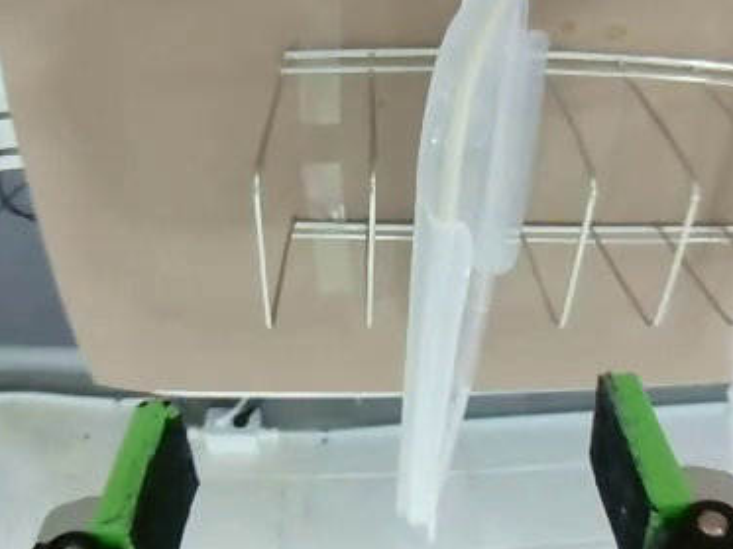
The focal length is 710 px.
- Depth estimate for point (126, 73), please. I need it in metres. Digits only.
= 0.302
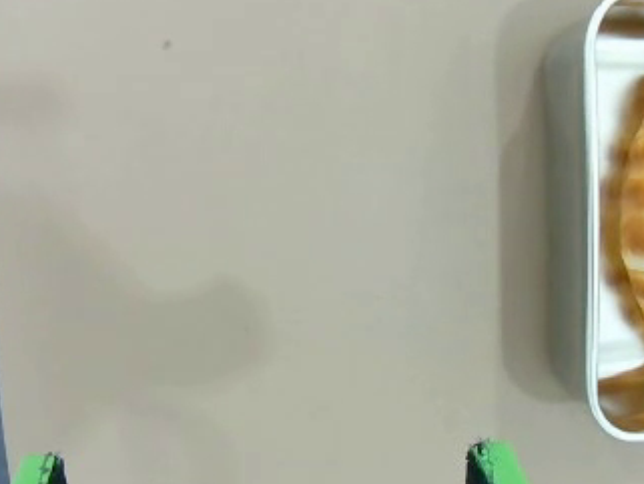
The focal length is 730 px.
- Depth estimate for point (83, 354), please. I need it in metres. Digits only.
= 0.293
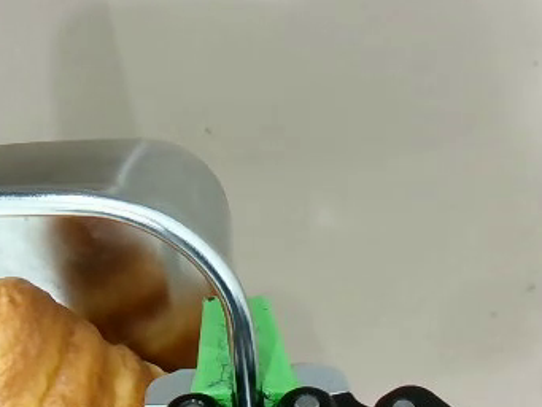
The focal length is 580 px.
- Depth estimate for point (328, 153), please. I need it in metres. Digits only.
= 0.290
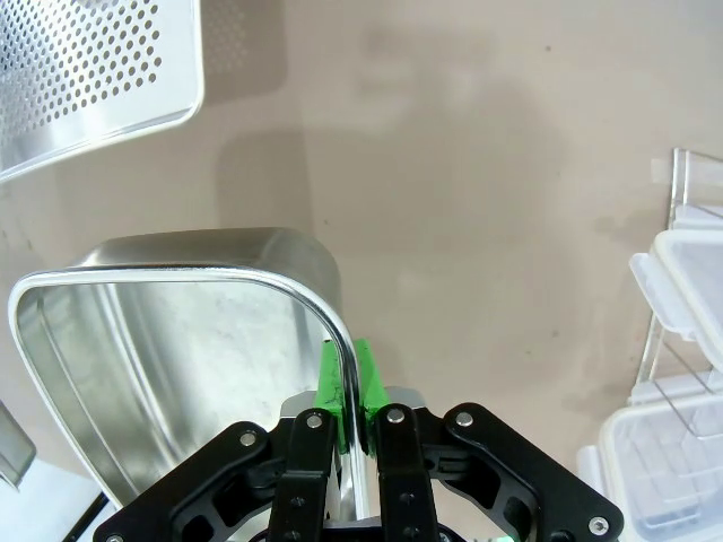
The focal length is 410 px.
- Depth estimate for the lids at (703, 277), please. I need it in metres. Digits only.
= 0.185
